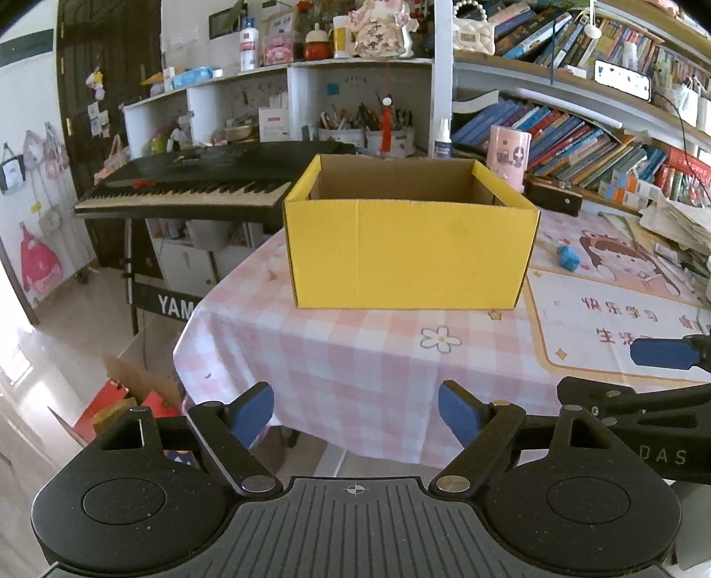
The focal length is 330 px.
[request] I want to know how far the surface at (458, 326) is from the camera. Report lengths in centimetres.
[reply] Roughly 31.9cm
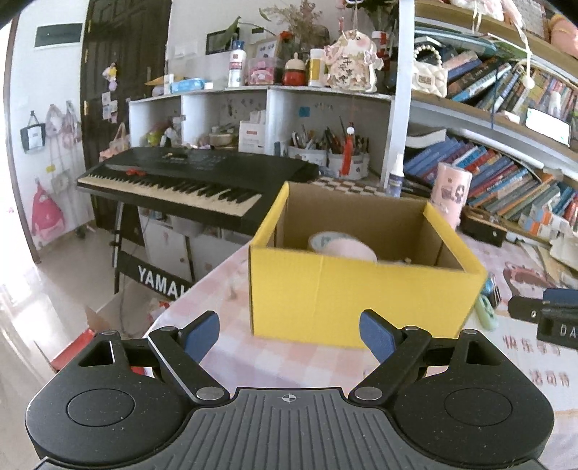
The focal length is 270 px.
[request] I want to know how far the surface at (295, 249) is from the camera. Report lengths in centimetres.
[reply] Roughly 46.5cm
